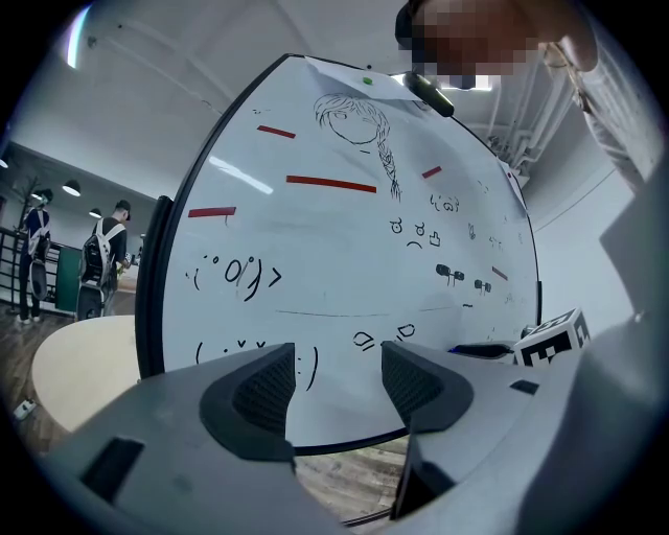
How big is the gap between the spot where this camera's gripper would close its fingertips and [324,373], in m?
0.094

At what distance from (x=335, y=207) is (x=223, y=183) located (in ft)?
0.493

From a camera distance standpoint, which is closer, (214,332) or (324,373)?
(214,332)

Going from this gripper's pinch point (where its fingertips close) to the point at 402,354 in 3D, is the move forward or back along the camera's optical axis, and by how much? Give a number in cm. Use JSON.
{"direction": "back", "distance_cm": 3.7}

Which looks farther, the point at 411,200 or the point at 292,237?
the point at 411,200

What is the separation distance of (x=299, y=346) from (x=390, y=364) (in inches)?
4.49

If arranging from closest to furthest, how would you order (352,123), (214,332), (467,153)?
1. (214,332)
2. (352,123)
3. (467,153)

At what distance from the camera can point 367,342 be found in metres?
0.184

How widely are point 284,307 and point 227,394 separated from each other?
0.426 ft

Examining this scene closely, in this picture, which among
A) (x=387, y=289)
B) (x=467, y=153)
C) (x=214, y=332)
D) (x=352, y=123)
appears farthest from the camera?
(x=467, y=153)

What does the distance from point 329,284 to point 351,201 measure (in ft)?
0.381

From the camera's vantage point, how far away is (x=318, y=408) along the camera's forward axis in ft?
0.512

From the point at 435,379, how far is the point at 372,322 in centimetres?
14.3

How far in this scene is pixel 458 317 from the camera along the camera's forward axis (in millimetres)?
230

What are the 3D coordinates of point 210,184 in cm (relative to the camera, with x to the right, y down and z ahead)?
(-16.3, -10.7, 15.8)

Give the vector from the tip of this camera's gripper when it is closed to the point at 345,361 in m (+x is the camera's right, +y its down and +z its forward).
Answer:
(0.002, 0.060, 0.064)

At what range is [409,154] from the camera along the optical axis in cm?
25.3

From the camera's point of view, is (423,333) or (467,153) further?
(467,153)

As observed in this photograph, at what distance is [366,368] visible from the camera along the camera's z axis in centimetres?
17.9

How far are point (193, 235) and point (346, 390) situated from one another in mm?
265

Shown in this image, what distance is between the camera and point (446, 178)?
275 millimetres

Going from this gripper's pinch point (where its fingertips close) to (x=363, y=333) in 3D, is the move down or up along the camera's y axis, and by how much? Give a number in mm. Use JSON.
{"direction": "down", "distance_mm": 29}

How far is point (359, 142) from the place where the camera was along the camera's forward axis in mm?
225

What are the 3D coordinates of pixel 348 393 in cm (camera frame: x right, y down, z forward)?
(1.4, 16.0, 16.8)

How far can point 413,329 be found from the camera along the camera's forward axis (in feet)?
0.666

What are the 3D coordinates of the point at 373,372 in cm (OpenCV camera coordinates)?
(4.7, 13.7, 18.0)

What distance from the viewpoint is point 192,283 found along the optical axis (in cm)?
14.1
